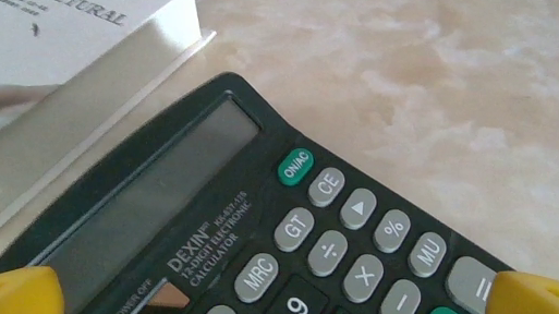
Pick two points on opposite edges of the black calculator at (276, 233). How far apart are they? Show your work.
Real size ~ 14.9 cm
Opposite edges: (24, 233), (457, 233)
Size in the image = 457 - 24 = 433 px
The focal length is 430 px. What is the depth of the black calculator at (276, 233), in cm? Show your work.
Depth = focal length * real size / size in the image = 430 * 14.9 / 433 = 14.8 cm
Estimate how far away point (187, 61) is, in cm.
25.0
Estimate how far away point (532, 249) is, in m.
0.169
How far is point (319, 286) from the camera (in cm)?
14.0
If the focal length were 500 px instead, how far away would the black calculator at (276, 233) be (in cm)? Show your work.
Depth = focal length * real size / size in the image = 500 * 14.9 / 433 = 17.2 cm
